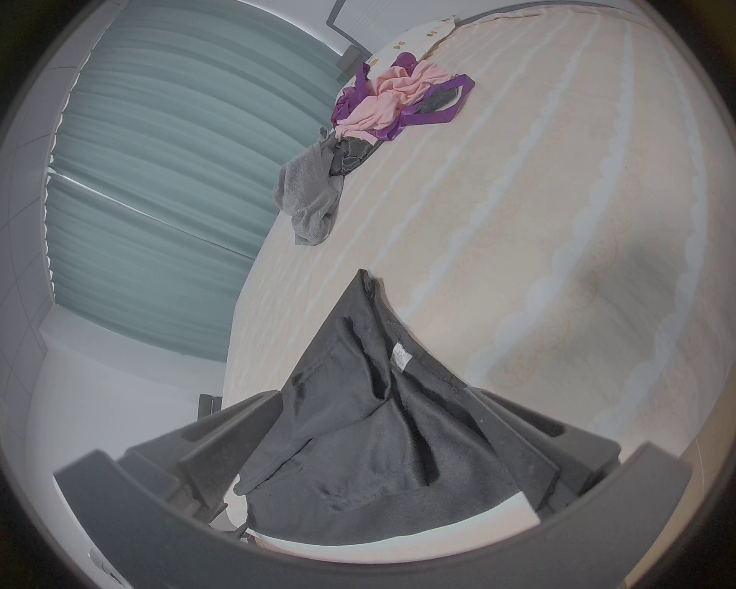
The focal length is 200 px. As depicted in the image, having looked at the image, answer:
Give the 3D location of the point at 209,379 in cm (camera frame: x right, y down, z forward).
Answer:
(-192.5, 102.0, 191.5)

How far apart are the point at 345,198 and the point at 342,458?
39.8 cm

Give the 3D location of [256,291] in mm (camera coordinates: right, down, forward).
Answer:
(-477, -17, 783)

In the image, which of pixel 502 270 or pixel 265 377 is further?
pixel 265 377

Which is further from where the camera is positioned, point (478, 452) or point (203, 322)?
point (203, 322)

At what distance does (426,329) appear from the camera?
0.15 m

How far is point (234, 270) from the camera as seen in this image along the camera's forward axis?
156.7cm

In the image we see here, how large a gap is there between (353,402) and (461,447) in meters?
0.10

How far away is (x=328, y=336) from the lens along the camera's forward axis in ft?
0.76

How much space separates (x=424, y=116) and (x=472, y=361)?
0.34 m

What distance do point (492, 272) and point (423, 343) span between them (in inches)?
2.91

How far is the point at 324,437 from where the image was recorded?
18.0 cm

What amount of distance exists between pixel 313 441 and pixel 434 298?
201mm

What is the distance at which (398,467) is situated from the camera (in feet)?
0.36

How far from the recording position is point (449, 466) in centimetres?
9.2

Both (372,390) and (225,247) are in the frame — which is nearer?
(372,390)

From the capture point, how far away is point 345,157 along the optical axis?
384 mm

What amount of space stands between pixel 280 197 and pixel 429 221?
36.0cm

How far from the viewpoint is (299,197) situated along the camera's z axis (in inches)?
13.63

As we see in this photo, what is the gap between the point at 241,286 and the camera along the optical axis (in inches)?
66.44

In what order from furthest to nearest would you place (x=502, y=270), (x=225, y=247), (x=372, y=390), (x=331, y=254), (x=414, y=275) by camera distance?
(x=225, y=247)
(x=331, y=254)
(x=414, y=275)
(x=372, y=390)
(x=502, y=270)

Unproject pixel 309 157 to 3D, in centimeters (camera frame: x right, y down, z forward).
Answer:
(-12.3, -29.1, 35.9)

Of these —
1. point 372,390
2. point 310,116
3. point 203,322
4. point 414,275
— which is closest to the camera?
point 372,390
